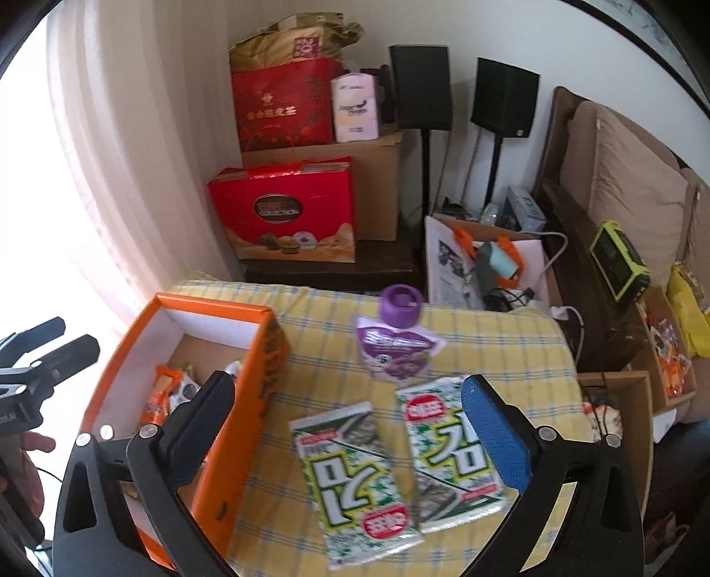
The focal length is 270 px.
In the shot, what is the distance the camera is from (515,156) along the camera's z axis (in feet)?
2.44

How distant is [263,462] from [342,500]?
0.08 metres

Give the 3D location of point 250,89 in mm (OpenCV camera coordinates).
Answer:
(-215, -448, 443)

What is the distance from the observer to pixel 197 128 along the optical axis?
442 mm

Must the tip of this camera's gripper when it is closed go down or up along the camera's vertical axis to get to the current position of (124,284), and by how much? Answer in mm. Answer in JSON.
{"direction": "up", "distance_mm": 53}

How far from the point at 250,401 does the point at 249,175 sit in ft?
1.58

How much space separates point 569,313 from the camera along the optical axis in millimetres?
432

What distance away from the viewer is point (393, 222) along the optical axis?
2.133 feet

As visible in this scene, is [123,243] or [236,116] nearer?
[123,243]

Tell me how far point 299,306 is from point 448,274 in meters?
0.36

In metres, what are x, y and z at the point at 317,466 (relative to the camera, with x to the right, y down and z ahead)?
(-0.026, 0.144, 0.196)

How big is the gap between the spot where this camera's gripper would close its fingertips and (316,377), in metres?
0.15

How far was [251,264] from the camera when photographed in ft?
2.22

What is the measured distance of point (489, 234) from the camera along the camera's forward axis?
632mm

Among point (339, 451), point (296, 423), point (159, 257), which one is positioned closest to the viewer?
point (339, 451)

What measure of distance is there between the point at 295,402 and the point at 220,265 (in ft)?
1.34

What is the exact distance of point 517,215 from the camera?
2.404 ft

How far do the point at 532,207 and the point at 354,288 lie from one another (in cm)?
62.2

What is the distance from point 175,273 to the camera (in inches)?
16.69

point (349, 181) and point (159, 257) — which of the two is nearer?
point (159, 257)

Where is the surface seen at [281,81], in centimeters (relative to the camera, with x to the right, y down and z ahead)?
(-14.0, -44.8, 43.0)

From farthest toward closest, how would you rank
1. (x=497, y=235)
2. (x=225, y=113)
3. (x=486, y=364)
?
(x=497, y=235) → (x=225, y=113) → (x=486, y=364)

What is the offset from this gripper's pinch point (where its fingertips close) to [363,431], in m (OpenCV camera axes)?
(0.012, 0.083, 0.088)

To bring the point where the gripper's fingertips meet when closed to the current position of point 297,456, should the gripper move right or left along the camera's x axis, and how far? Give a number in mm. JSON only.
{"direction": "left", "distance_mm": 48}

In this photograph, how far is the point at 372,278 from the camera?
2.089ft

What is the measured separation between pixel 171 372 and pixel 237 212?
1.389 ft

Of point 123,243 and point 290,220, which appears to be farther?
point 290,220
